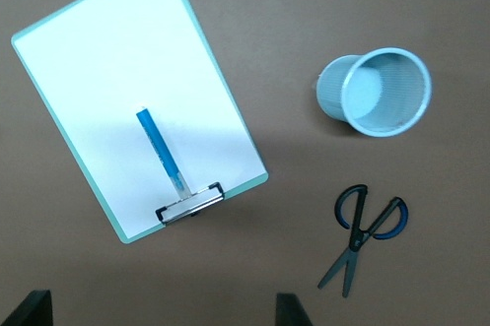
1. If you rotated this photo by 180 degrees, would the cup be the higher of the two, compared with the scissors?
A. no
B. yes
A.
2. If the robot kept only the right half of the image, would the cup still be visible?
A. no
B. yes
B.
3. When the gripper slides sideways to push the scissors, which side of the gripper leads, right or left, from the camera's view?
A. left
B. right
B.
